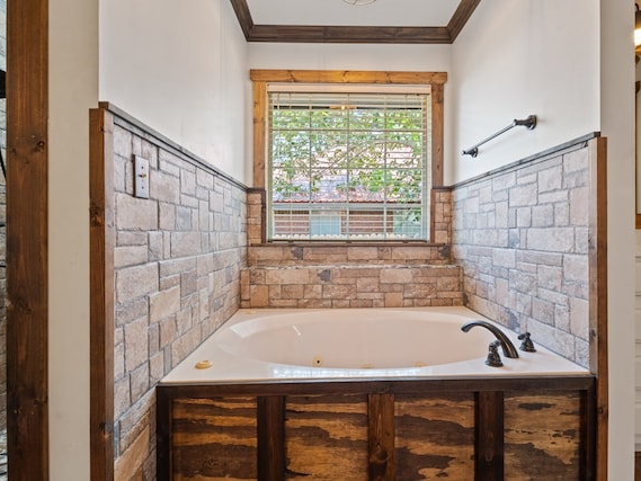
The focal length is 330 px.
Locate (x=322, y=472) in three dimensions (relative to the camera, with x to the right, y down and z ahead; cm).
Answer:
(1, 82, 118)

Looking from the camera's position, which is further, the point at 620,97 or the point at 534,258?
the point at 534,258

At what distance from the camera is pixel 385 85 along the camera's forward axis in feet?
8.29

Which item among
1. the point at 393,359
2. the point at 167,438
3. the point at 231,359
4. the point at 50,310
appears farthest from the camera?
the point at 393,359

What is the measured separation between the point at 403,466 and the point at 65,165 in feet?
4.70

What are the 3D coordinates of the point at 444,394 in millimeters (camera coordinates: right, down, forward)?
(455, 565, 1204)

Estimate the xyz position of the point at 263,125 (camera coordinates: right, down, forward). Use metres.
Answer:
(-0.43, -0.87, 2.54)

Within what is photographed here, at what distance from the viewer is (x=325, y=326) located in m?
2.15

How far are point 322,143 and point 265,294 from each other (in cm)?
121

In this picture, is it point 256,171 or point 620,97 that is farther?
point 256,171

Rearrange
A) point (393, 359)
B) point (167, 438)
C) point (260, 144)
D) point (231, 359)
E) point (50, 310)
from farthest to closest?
1. point (260, 144)
2. point (393, 359)
3. point (231, 359)
4. point (167, 438)
5. point (50, 310)

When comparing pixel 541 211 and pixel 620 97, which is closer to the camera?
pixel 620 97

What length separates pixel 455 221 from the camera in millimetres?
2498

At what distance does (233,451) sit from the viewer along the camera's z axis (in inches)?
46.8

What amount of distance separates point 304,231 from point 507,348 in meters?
1.59

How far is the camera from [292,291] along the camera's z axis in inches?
93.4

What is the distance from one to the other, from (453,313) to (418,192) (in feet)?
3.18

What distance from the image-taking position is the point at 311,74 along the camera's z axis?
251cm

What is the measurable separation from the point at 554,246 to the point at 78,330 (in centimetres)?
175

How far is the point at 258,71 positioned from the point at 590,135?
215 cm

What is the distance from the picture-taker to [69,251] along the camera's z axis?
0.92 m

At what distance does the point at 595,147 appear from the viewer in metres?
1.19

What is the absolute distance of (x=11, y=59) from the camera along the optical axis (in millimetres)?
898
